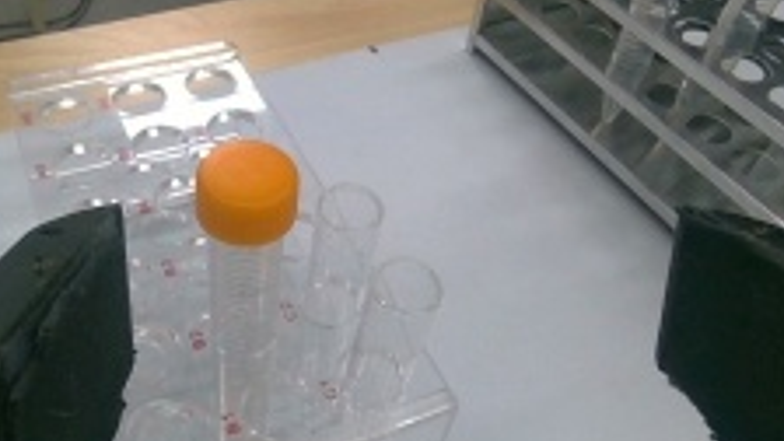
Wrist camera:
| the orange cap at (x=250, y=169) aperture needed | 1.9 cm |
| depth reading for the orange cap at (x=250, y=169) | 15.2 cm |
